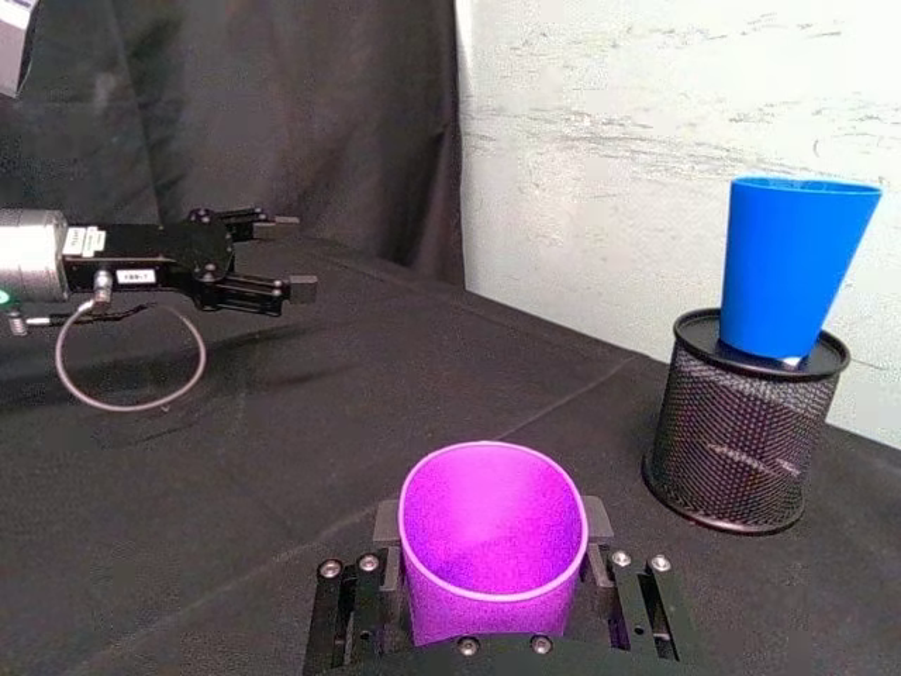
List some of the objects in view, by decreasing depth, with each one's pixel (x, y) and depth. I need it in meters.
black mesh pen holder: [738, 435]; 0.276 m
blue cup: [793, 244]; 0.248 m

